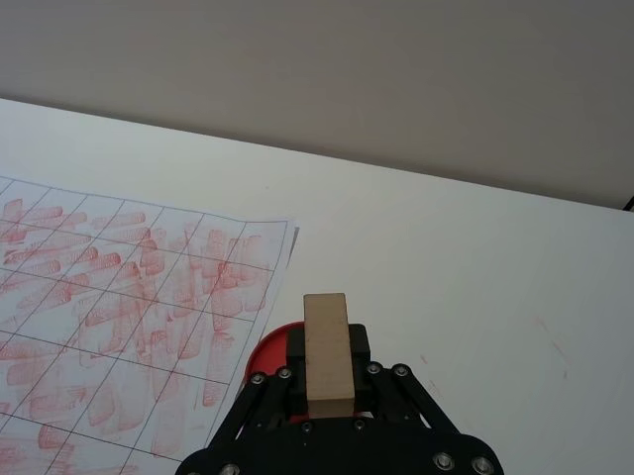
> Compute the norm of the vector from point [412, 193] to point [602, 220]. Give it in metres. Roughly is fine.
0.13 metres
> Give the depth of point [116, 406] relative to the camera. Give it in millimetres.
203 millimetres
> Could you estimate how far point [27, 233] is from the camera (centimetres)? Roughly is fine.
28 centimetres
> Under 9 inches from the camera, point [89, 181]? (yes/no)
No
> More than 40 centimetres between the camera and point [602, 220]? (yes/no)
No
